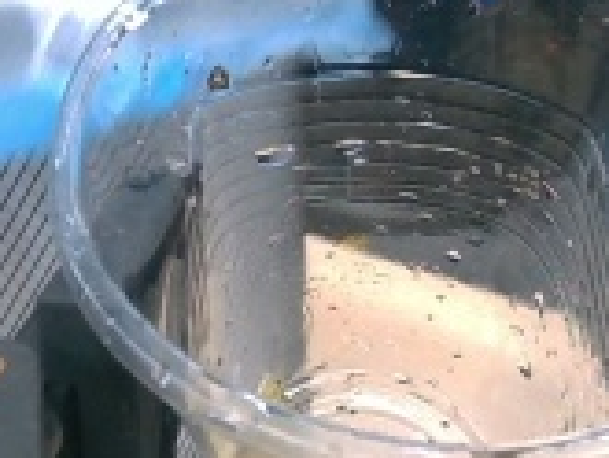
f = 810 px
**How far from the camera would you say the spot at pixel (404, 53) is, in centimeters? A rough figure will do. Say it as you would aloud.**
twelve centimetres

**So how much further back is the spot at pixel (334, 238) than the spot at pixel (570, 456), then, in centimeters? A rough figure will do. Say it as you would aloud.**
nine centimetres

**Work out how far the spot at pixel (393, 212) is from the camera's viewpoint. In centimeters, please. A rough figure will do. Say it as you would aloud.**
fifteen centimetres

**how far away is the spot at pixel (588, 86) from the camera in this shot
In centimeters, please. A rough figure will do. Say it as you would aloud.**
eleven centimetres

